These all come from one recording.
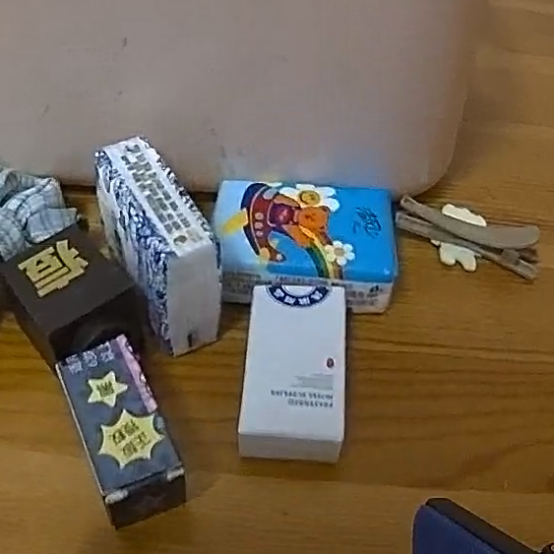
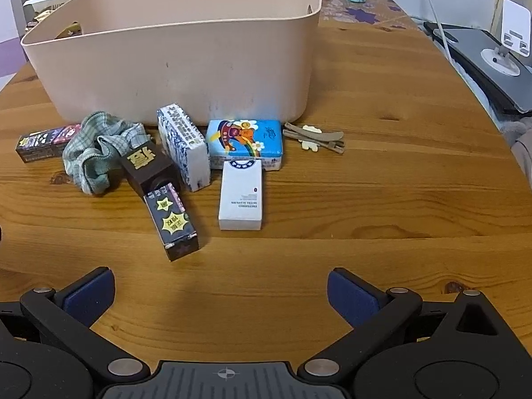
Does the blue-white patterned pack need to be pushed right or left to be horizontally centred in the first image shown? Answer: right
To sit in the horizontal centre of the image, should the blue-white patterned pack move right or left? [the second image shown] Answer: right
